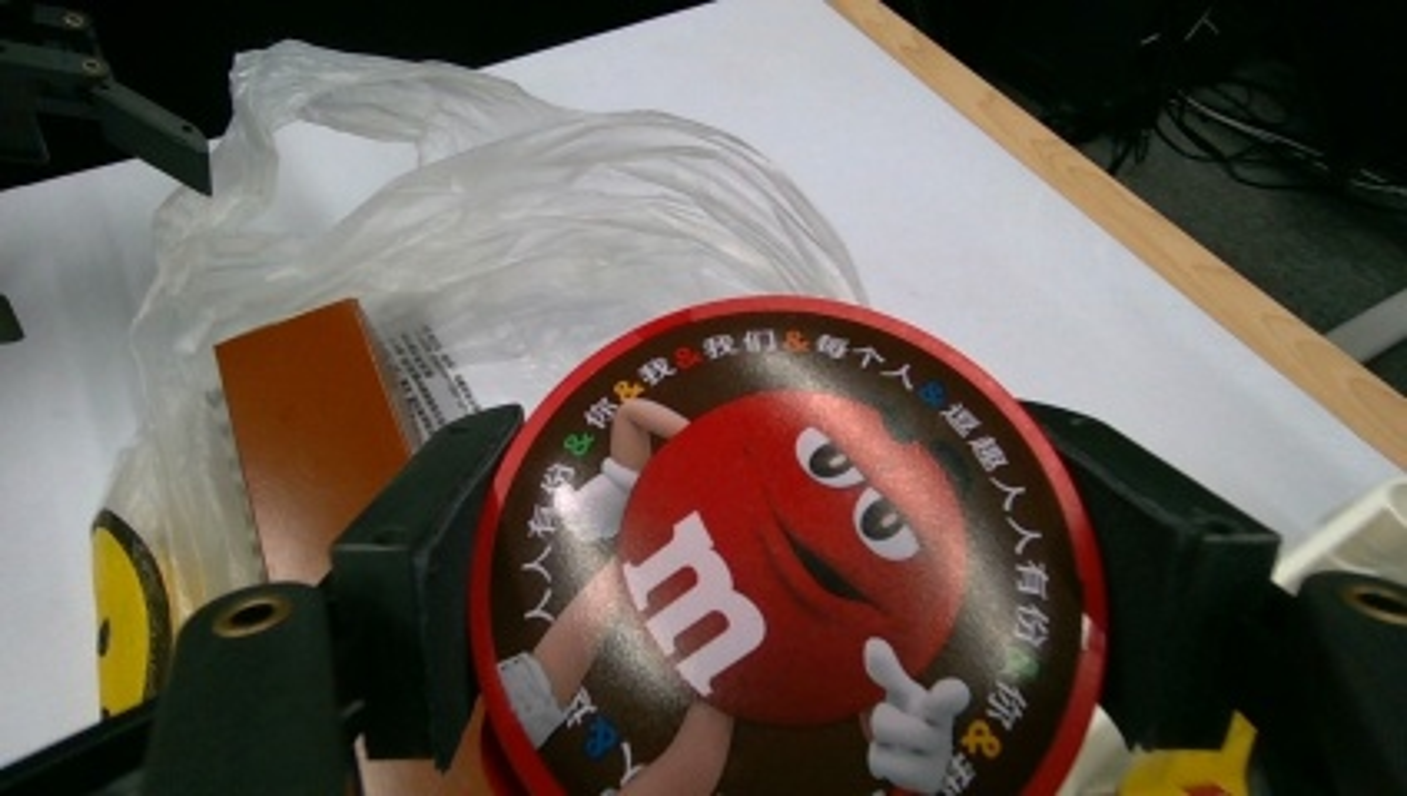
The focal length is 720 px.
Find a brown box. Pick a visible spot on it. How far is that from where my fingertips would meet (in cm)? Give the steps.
Where the fingertips would meet: pixel (759, 440), depth ≈ 11.2 cm
Brown box: pixel (323, 439), depth ≈ 22.9 cm
Ahead = object depth - fingertip depth = 22.9 - 11.2 = 11.7 cm
Right of the fingertips ≈ -12.9 cm
Down from the fingertips ≈ 0.7 cm
Distance = √(ahead² + right² + down²) = √(11.7² + (-12.9)² + 0.7²) = 17.4 cm
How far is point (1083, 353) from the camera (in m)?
0.333
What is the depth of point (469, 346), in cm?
31.3
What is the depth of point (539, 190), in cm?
26.2
